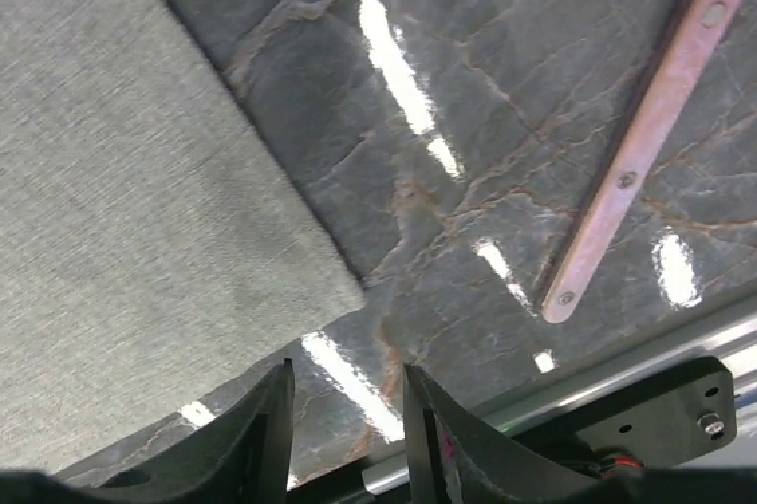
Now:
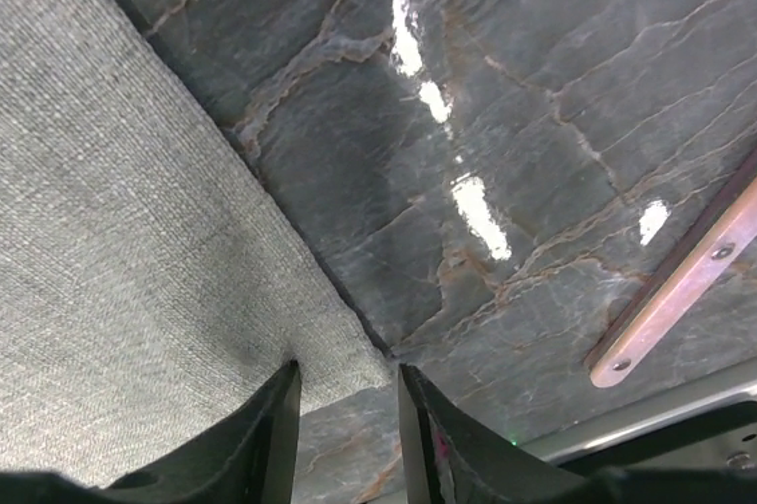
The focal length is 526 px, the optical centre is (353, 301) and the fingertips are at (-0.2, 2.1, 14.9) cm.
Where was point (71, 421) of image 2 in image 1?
[98, 343]
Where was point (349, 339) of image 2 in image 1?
[325, 260]
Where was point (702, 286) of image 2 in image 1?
[618, 214]
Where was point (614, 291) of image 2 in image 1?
[548, 227]
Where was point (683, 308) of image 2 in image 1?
[608, 237]
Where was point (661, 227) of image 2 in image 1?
[575, 163]
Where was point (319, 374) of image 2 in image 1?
[303, 300]
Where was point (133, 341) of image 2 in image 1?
[149, 257]
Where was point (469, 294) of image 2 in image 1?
[422, 225]
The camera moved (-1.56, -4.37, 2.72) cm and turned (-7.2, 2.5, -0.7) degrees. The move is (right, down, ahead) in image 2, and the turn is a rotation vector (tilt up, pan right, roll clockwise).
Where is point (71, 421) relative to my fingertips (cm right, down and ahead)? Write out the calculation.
In image 1: (98, 343)
Lens distortion: small
Corrected for the turn = (98, 343) rotated by (7.2, -2.5, 0.7) degrees = (69, 274)
Disparity in y = 274 − 421 = -147 px
Pixels from centre = 274 − 301 = -27 px
Depth = (focal length × move down − pixels from centre × move ahead) / disparity = (526 × (-4.37) − (-27) × 2.72) / (-147) = (-2298.62 − (-73.44)) / (-147) = -2225.18 / (-147) = 15.1 cm
Right of the camera ≈ -8.2 cm
Down from the camera ≈ 3.5 cm
Offset = (right, down, depth) − fingertips = (-8.2, 3.5, 15.1) − (-0.2, 2.1, 14.9) = (-8.0, 1.4, 0.2) cm
Between the fingers? no
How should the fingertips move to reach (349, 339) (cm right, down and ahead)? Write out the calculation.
In image 1: (325, 260)
Lens distortion: small
Corrected for the turn = (325, 260) rotated by (7.2, -2.5, 0.7) degrees = (302, 192)
Disparity in y = 192 − 339 = -147 px
Pixels from centre = 192 − 301 = -109 px
Depth = (focal length × move down − pixels from centre × move ahead) / disparity = (526 × (-4.37) − (-109) × 2.72) / (-147) = (-2298.62 − (-296.48)) / (-147) = -2002.14 / (-147) = 13.6 cm
Right of the camera = (x − centre x) × depth / focal length = (349 − 353) × 13.6 / 526 = -0.1 cm
Down from the camera = (y − centre y) × depth / focal length = (339 − 301) × 13.6 / 526 = 1.0 cm
Offset = (right, down, depth) − fingertips = (-0.1, 1.0, 13.6) − (-0.2, 2.1, 14.9) = (0.1, -1.1, -1.3) cm
Between the fingers? maybe
